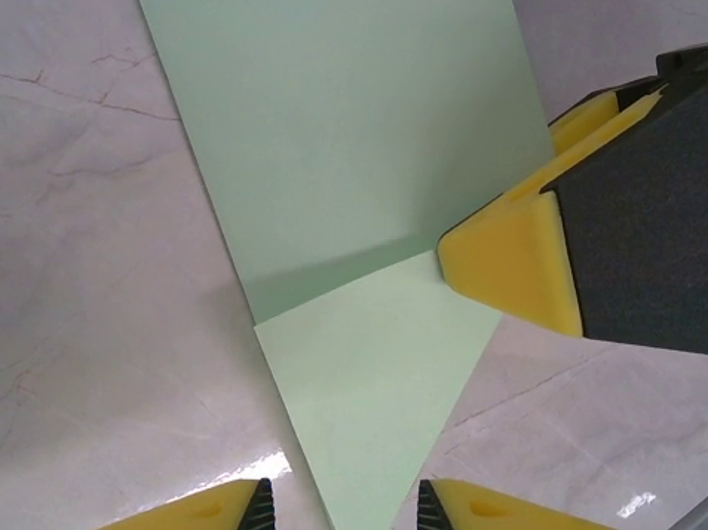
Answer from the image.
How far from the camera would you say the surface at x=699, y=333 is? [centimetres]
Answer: ~12.7 cm
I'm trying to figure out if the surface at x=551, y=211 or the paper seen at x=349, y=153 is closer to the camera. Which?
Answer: The surface at x=551, y=211
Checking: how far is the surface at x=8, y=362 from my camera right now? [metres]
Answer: ~0.133 m
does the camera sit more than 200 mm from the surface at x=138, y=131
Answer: No
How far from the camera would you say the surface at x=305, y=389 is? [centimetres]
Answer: ~17.0 cm
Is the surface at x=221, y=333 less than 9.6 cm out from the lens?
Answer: No
